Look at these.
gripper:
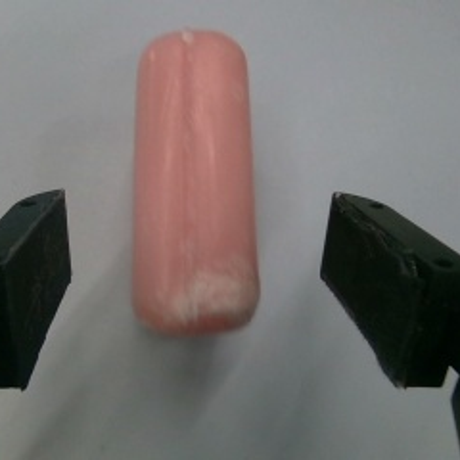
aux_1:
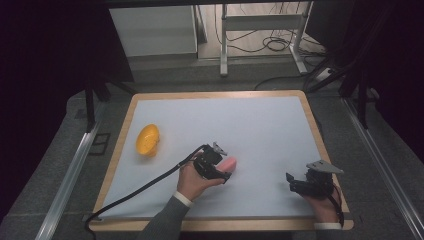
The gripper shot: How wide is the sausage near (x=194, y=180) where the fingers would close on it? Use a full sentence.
The sausage near (x=194, y=180) has a width of 29 mm.

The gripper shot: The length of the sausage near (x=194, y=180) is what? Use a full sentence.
Tip to tip, the sausage near (x=194, y=180) measures about 75 mm.

